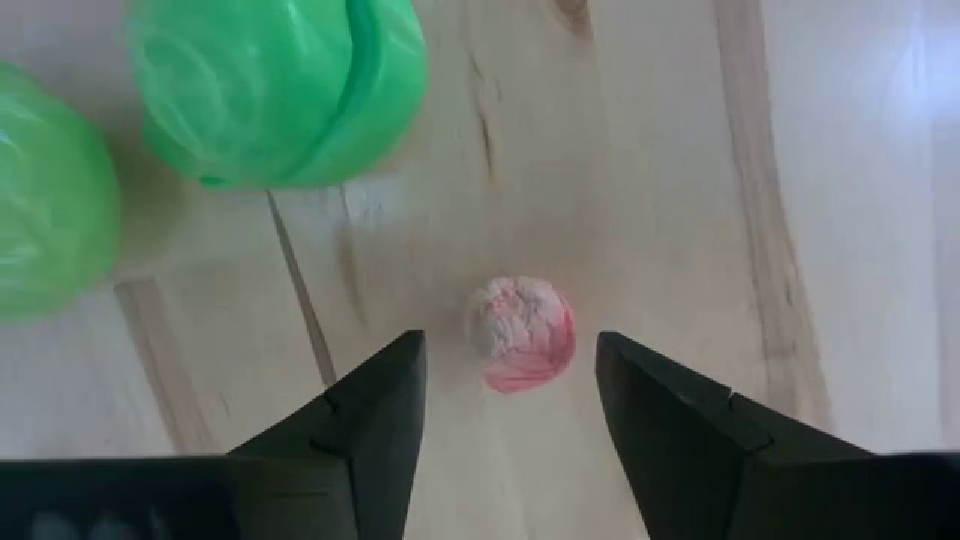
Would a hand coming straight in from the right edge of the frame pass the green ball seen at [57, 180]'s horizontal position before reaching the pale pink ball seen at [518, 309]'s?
no
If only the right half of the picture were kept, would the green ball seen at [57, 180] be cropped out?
yes
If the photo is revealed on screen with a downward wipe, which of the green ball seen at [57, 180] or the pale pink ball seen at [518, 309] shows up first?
the green ball
